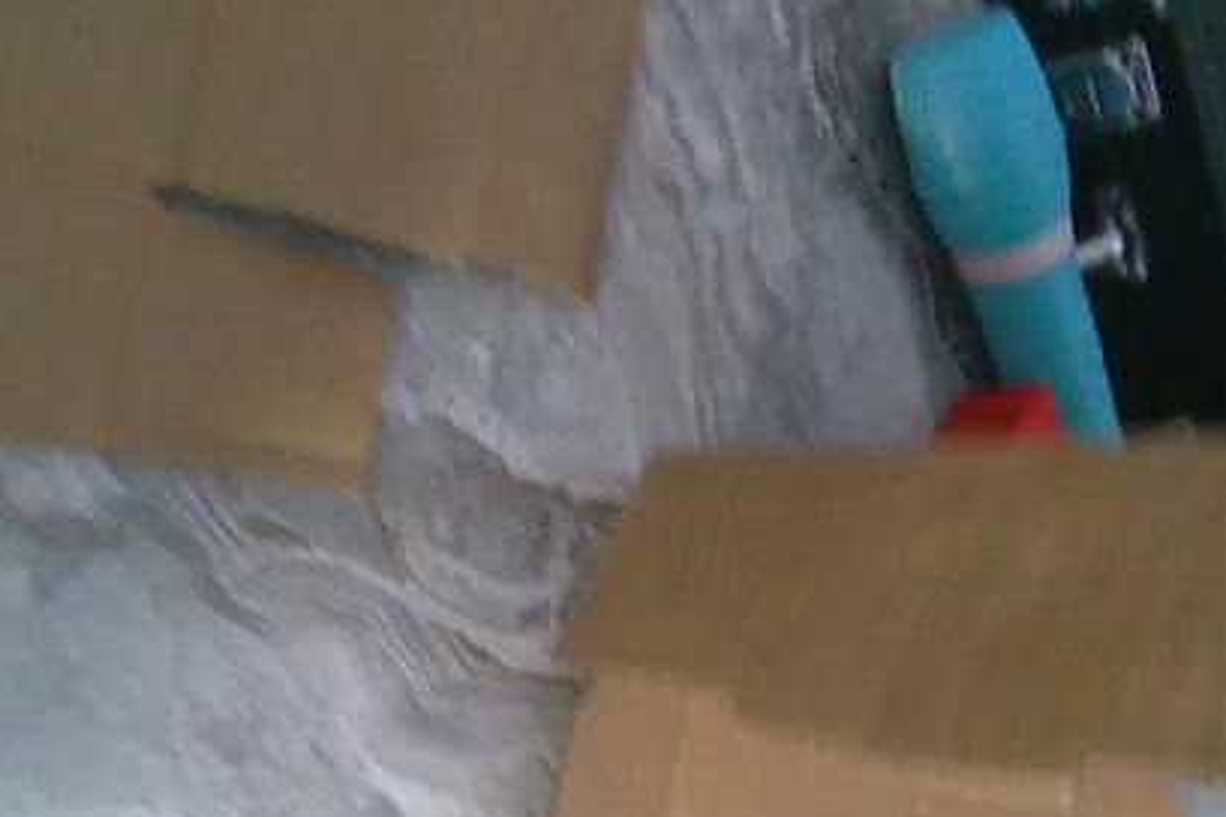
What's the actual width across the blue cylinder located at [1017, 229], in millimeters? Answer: Width-wise, the blue cylinder located at [1017, 229] comes in at 37mm.
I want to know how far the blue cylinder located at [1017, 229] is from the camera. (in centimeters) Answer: Along the camera's viewing axis, the blue cylinder located at [1017, 229] is 34.2cm out.
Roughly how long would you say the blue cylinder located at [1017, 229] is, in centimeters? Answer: Lengthwise, the blue cylinder located at [1017, 229] comes in at around 11.5cm.
